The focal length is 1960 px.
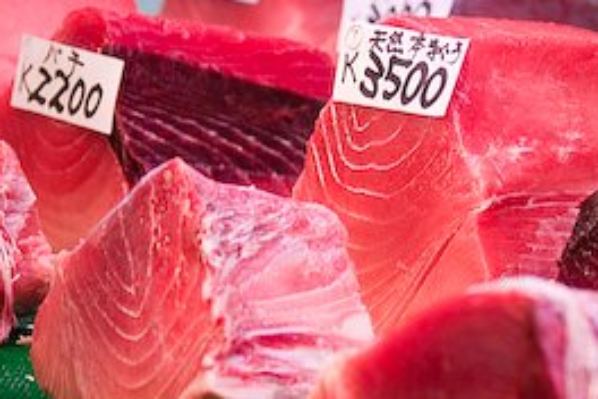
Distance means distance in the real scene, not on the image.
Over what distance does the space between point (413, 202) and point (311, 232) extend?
0.47m

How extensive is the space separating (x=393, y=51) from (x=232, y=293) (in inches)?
30.0

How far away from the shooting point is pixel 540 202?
306cm

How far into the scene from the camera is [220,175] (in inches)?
141

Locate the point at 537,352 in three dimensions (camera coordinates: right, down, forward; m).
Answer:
(0.24, 0.15, 1.95)

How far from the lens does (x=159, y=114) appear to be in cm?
369

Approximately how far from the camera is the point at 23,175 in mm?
3639

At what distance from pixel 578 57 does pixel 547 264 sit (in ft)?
1.42

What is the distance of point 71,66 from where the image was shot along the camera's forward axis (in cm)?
381

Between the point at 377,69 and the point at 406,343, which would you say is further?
the point at 377,69

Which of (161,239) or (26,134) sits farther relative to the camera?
(26,134)

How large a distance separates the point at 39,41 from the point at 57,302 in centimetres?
115

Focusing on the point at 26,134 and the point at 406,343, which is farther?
the point at 26,134

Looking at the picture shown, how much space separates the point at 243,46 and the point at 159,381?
51.6 inches

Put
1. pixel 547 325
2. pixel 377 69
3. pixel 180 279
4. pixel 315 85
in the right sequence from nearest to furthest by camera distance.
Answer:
pixel 547 325, pixel 180 279, pixel 377 69, pixel 315 85

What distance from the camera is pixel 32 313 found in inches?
140

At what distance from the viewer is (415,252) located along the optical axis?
3.11 metres

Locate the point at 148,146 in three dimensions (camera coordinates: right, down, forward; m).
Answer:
(-0.28, -0.10, 3.65)

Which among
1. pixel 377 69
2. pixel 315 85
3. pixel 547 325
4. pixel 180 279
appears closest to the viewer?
pixel 547 325

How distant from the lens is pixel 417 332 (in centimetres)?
208

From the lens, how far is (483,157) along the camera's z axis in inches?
121

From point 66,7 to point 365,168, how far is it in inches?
62.2

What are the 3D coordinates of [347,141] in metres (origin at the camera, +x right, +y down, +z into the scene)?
(0.08, -0.10, 3.24)
